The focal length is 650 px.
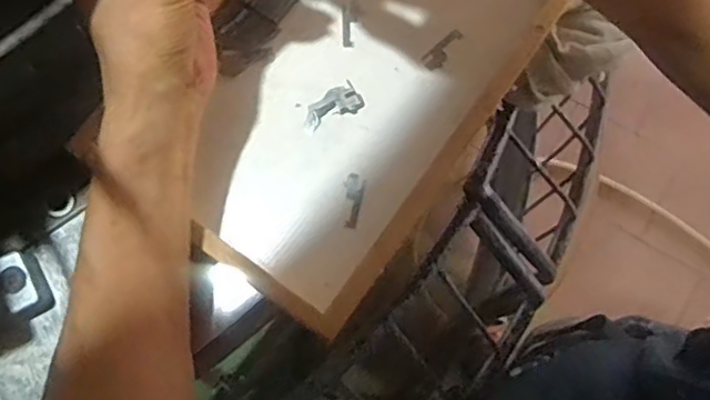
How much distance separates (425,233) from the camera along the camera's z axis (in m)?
0.623

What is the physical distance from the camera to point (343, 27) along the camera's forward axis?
0.440 meters

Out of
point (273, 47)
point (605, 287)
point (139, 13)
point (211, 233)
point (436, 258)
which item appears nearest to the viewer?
point (139, 13)

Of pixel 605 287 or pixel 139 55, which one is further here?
pixel 605 287

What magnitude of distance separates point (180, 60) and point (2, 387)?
0.231 metres

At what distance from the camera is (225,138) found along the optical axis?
0.422 m

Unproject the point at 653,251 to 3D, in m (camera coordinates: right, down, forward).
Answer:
(0.759, 0.131, 1.652)

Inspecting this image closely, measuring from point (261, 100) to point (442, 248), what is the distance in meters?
0.273

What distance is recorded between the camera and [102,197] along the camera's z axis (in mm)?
330

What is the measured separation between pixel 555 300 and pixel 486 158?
3.556 feet

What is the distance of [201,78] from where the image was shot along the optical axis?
35.4cm

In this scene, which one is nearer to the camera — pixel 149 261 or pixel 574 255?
pixel 149 261

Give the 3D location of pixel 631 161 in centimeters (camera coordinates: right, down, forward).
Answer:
(71.6, -9.9, 168.4)

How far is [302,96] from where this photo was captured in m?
0.430

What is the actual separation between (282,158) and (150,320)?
135 millimetres

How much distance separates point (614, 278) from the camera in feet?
5.392

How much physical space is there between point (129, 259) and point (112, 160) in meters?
0.052

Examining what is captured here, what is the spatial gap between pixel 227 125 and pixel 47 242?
137 millimetres

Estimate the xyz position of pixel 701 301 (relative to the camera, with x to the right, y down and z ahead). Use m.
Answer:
(0.868, 0.254, 1.630)

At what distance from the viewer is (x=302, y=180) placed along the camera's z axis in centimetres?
42.3

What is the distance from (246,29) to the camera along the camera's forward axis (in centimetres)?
43.6

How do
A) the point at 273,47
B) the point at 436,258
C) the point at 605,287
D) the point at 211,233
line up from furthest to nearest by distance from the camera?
1. the point at 605,287
2. the point at 436,258
3. the point at 273,47
4. the point at 211,233

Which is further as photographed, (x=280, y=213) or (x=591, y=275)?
(x=591, y=275)
